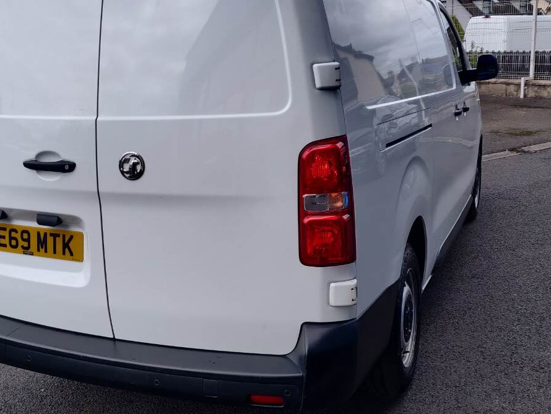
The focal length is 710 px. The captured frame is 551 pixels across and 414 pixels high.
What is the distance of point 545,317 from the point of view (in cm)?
441

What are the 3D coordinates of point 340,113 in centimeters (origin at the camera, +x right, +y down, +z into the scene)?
(22, -32, 239)

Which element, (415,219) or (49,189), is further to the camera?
(415,219)

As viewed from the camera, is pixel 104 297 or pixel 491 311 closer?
pixel 104 297

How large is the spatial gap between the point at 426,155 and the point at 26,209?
1966mm

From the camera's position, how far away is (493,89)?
763 inches

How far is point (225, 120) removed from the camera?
7.82 ft

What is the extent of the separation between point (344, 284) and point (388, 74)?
3.31 ft

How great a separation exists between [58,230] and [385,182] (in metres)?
1.29

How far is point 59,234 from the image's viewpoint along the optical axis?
2720 mm

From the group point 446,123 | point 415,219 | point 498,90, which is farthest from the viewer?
point 498,90

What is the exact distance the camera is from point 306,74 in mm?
2319

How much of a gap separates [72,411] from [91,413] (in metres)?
0.10

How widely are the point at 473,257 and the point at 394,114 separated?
9.70 ft

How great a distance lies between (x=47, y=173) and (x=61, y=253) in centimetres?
32

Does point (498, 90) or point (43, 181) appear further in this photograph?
point (498, 90)

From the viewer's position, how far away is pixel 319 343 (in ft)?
8.10

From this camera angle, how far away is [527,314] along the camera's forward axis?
176 inches

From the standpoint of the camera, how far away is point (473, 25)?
933 inches

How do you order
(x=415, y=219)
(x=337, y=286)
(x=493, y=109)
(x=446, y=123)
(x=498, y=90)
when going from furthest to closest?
(x=498, y=90) → (x=493, y=109) → (x=446, y=123) → (x=415, y=219) → (x=337, y=286)

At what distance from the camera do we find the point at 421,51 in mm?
3839

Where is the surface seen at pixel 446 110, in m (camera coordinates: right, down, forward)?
(1.01, -0.58, 4.24)

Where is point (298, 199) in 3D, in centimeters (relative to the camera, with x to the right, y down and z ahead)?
(7, -3, 239)
